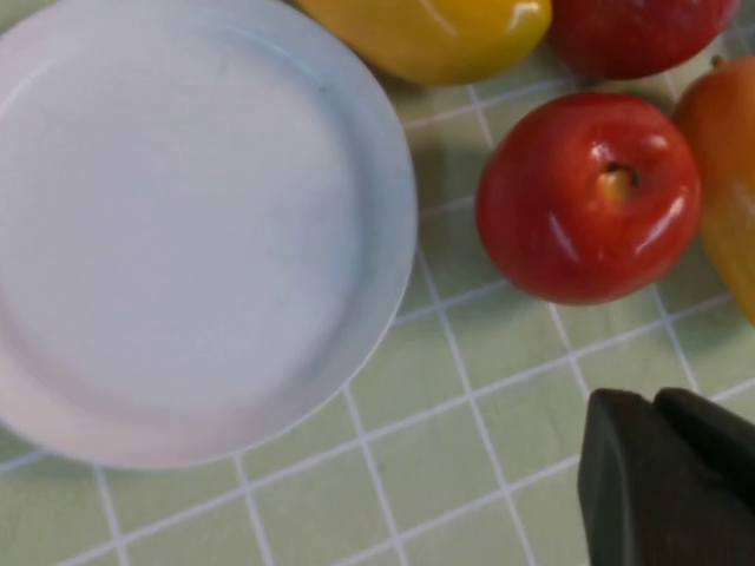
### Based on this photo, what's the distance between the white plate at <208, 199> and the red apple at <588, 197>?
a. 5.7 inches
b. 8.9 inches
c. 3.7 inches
a

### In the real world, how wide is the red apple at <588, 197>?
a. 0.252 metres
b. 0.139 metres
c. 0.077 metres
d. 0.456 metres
c

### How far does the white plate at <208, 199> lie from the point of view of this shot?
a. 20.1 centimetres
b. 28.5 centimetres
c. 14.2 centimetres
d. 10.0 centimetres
b

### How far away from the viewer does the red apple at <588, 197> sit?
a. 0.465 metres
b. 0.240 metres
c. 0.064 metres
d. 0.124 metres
b

